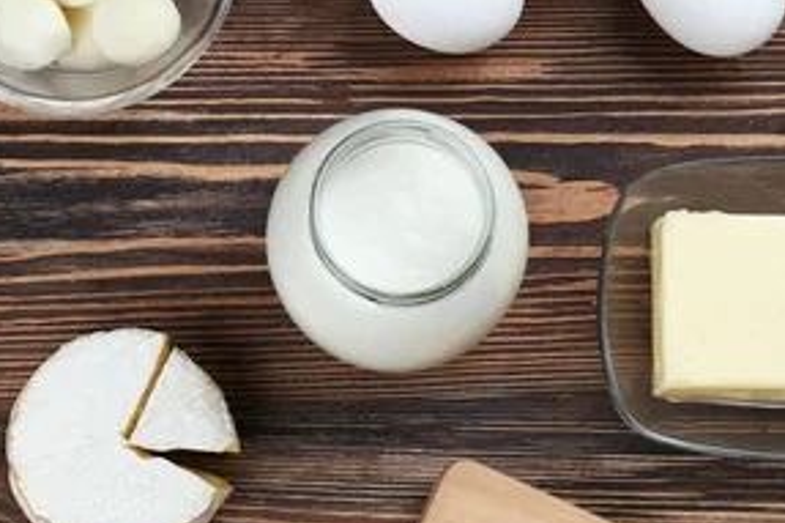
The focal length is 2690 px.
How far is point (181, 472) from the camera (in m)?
0.985
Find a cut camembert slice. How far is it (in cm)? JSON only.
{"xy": [116, 444], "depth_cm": 98.3}
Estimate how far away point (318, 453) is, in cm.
101.6
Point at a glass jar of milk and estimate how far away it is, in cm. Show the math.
Pixel: (397, 239)
Edges: (343, 360), (449, 121)
Span in the image = √((449 - 343)² + (360 - 121)²) = 261 px
Real span ≈ 8.7 cm
Distance = focal length × real span / span in the image = 2690 × 8.7 / 261 = 89.7 cm
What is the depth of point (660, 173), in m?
0.992
